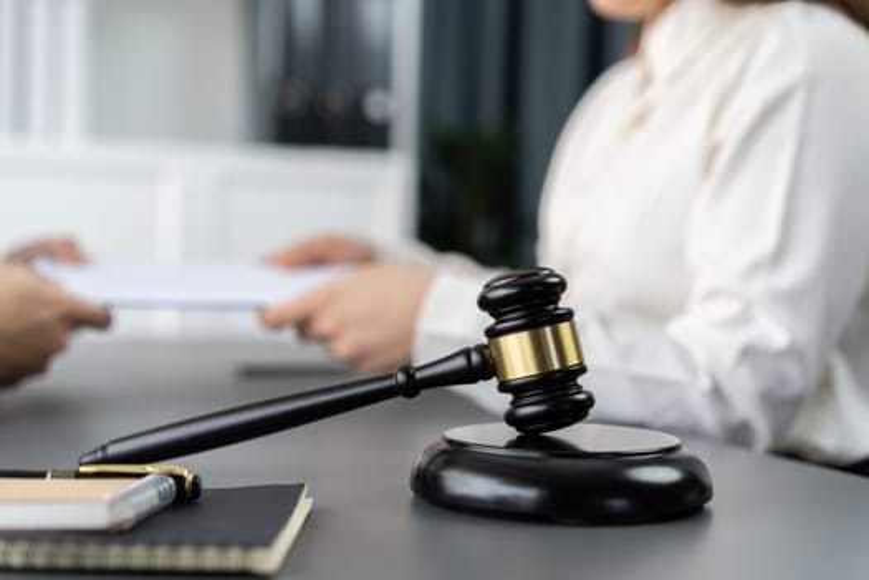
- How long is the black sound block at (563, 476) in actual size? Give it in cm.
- Approx. 11.5 centimeters.
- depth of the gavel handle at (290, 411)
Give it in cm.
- Approx. 83.2 centimeters.
